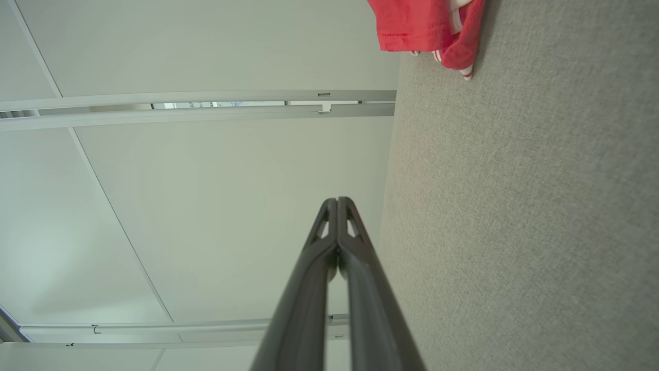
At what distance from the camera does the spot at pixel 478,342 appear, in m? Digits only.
0.217
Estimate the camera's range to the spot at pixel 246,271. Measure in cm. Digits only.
104.0
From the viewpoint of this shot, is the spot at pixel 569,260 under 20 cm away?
Yes
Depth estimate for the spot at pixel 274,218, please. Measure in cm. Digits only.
92.7
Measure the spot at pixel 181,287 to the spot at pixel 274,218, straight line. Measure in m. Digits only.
0.539
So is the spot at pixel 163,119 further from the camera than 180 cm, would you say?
No
